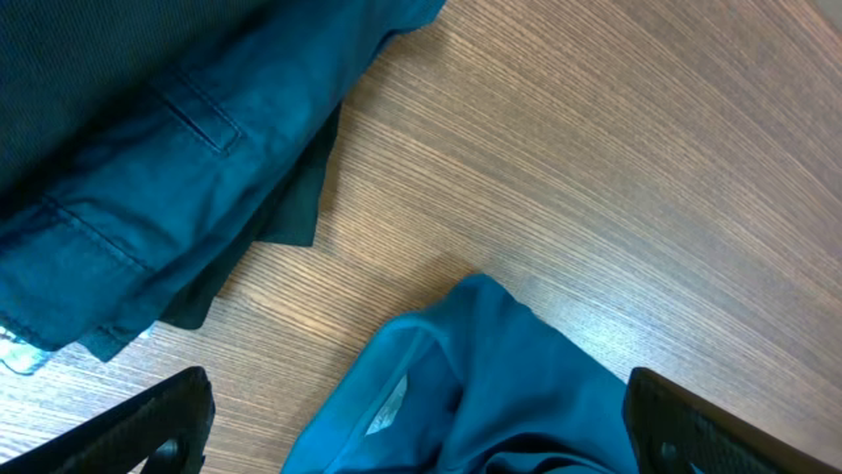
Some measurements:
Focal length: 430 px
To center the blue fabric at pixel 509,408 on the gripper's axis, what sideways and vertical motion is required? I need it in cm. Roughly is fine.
In gripper coordinates, pointing the fingers straight at the blue fabric at pixel 509,408 calls for a shift of 5 centimetres to the right and 13 centimetres down.

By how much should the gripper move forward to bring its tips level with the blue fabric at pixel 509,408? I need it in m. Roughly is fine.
Moving straight along its axis, the tool tip reaches the level of the blue fabric at pixel 509,408 after 0.12 metres.

